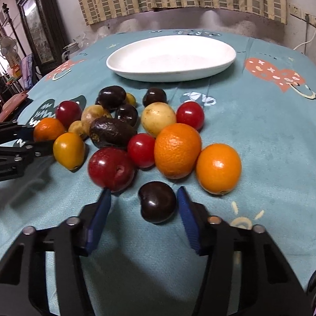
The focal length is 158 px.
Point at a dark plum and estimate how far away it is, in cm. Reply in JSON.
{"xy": [157, 202], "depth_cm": 10.3}
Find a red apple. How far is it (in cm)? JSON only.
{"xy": [111, 168], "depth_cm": 11.9}
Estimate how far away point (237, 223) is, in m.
0.096
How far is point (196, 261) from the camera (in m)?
0.087
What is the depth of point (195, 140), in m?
0.111
